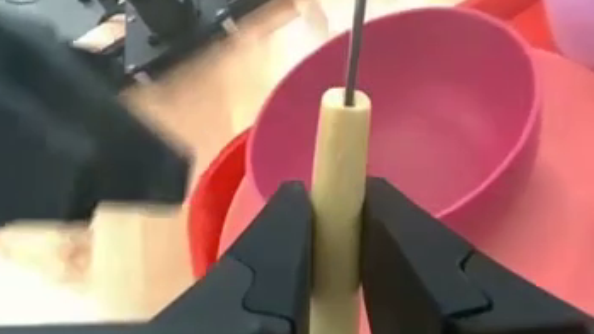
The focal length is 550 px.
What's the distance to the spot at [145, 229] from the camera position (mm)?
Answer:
approximately 433 millimeters
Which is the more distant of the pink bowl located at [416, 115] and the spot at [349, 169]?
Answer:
the pink bowl located at [416, 115]
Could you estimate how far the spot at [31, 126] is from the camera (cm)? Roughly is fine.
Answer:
approximately 9 centimeters
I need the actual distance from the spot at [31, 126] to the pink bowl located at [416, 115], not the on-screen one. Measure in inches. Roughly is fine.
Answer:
approximately 10 inches
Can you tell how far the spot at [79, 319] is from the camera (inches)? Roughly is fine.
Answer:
approximately 16 inches
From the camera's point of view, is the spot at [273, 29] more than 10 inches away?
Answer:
yes
